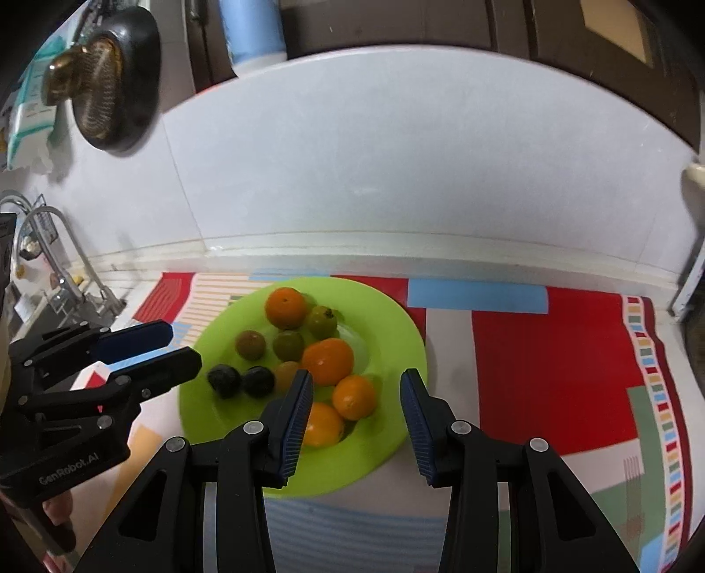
Q1. what is distance of point (487, 88) to the camera
A1. ~149 millimetres

Q2. what depth is the green plate seen at (396, 334) at
A2. ~226 millimetres

Q3. Assess if the colourful mat seen at (550, 375) is at a larger distance from the camera than point (417, 525).
A3. yes

Q4. Estimate depth: point (412, 169).
A4. ~218 millimetres

Q5. What's the depth to point (487, 277)?
A5. ~259 millimetres

Q6. Given point (307, 493) and point (437, 296), return the one farther from the camera.
A6. point (437, 296)

